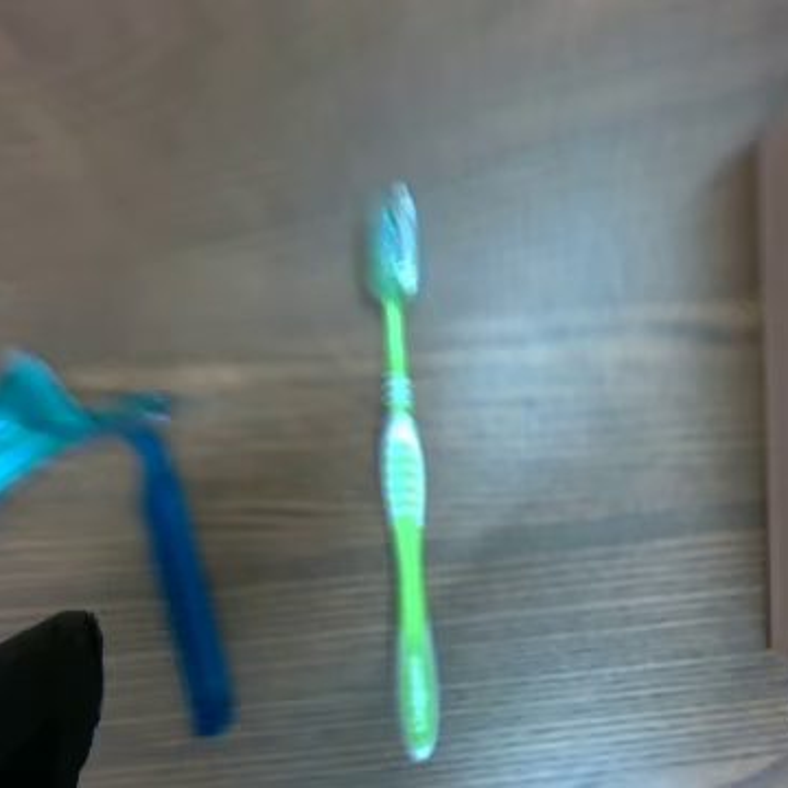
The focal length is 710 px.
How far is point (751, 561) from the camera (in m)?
0.250
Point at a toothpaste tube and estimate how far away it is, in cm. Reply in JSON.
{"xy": [25, 423], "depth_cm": 23.4}
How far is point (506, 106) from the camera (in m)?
0.250
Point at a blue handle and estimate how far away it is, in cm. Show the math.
Pixel: (160, 500)
Opposite edges: (146, 427), (219, 731)
Apparent span = √((219 - 146)² + (731 - 427)²) = 313 px
True span ≈ 10.6 cm
Distance from the camera = focal length × true span / apparent span = 710 × 10.6 / 313 = 24.0 cm
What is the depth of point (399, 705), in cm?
24.4
